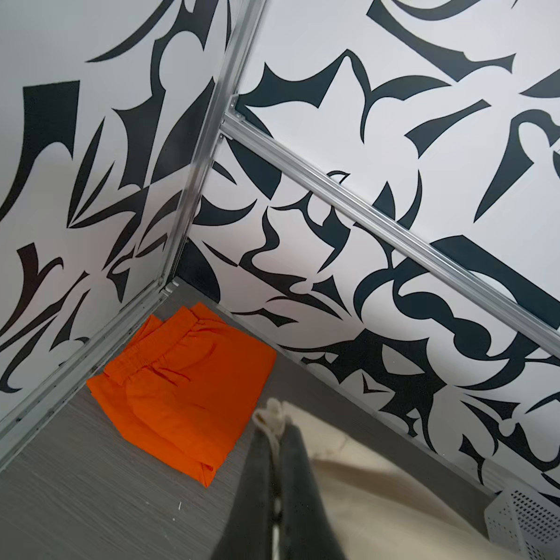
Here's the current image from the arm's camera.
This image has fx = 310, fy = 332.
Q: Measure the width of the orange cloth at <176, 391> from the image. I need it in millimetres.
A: 275 mm
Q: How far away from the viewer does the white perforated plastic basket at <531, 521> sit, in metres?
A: 0.753 m
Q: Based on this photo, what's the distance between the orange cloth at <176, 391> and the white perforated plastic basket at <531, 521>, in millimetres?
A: 893 mm
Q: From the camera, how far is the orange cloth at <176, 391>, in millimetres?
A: 599 mm
